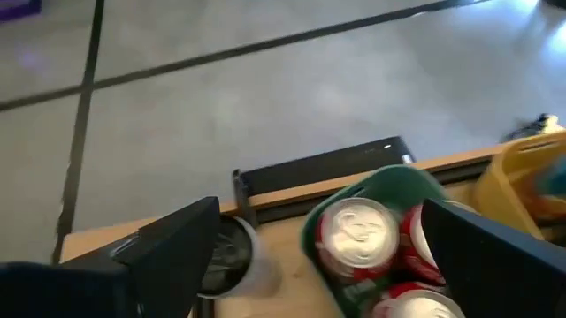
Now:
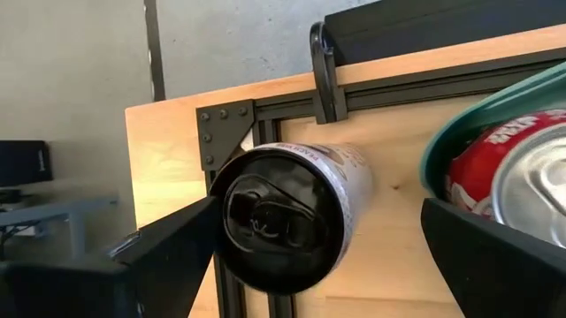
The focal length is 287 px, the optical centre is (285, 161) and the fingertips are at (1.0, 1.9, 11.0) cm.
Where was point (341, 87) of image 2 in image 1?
[253, 207]
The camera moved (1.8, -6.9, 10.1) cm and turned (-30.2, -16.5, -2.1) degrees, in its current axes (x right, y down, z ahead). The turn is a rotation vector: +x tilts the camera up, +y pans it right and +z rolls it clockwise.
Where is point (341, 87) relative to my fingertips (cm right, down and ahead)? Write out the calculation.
Match in image 1: (253, 207)
Lens distortion: small
With the camera's turn undone = (253, 207) rotated by (30.2, 16.5, 2.1) degrees = (340, 49)
Disparity in y = 49 − 87 = -38 px
Pixels from centre = 49 − 161 = -112 px
Depth = (focal length × move down − pixels from centre × move ahead) ÷ disparity = (287 × (-6.9) − (-112) × 10.1) ÷ (-38) = (-1980.3 − (-1131.2)) ÷ (-38) = -849.1 ÷ (-38) = 22.3 cm
Right of the camera = (x − centre x) × depth ÷ focal length = (341 − 285) × 22.3 ÷ 287 = 4.4 cm
Down from the camera = (y − centre y) × depth ÷ focal length = (87 − 161) × 22.3 ÷ 287 = -5.7 cm
From the fingertips = (right, down, depth) − fingertips = (4.4, -5.7, 22.3) − (1.0, 1.9, 11.0) = (3.4, -7.6, 11.3) cm
If I closed now, would that point be between the fingertips? no
